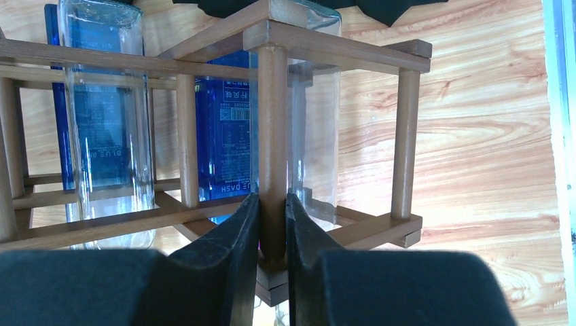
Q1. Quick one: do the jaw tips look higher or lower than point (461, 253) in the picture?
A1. The jaw tips are higher in the picture.

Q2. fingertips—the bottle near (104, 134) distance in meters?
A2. 0.153 m away.

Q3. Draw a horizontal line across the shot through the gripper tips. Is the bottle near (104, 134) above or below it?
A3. The bottle near (104, 134) appears above the gripper tips in the shot.

